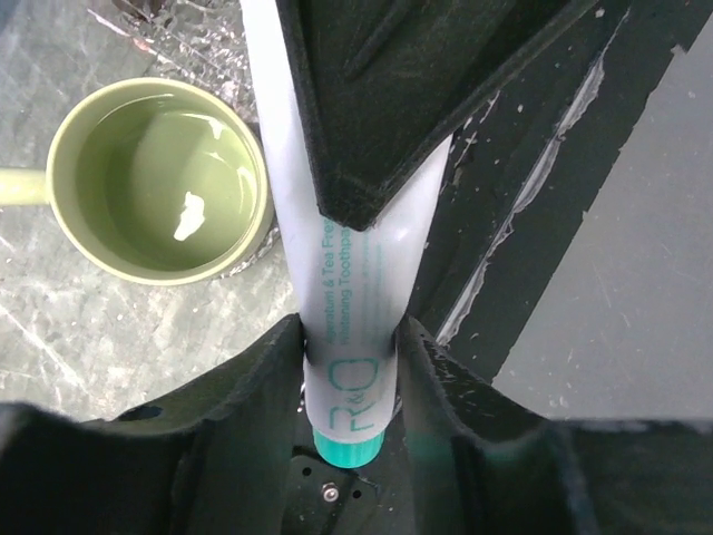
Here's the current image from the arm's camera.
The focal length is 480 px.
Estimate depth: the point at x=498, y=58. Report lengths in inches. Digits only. 3.5
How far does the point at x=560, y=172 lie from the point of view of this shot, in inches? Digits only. 13.5
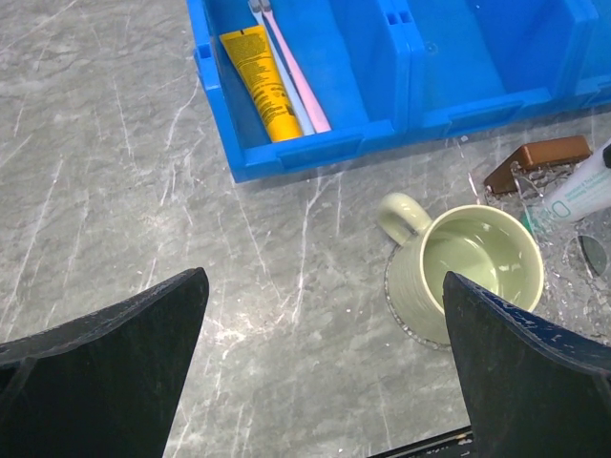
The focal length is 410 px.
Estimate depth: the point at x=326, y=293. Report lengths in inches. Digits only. 14.3
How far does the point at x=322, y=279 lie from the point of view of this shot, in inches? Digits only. 14.4
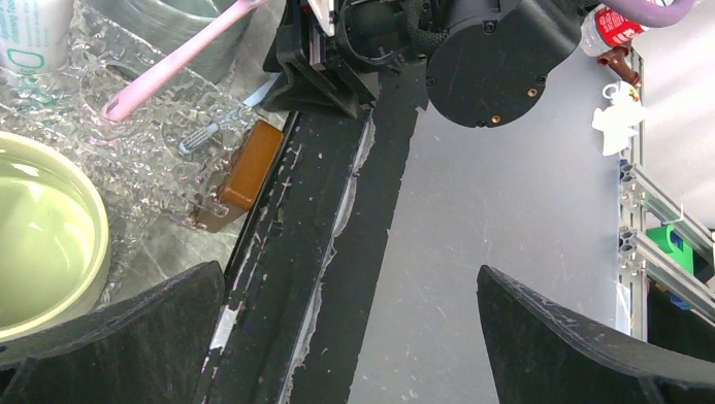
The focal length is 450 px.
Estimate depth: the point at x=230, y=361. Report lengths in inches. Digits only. 12.2
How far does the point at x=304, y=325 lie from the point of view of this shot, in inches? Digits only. 13.5
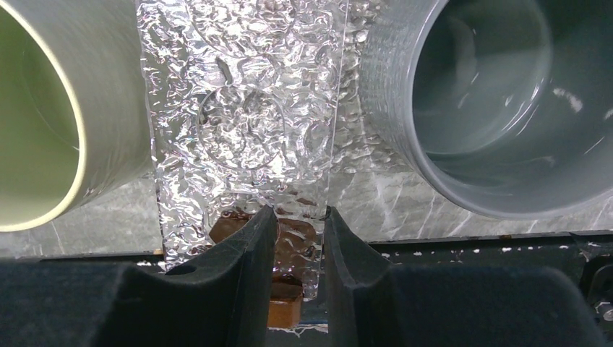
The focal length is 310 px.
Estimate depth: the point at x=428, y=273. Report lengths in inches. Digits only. 1.3
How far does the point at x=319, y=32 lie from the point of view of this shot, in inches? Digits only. 4.9
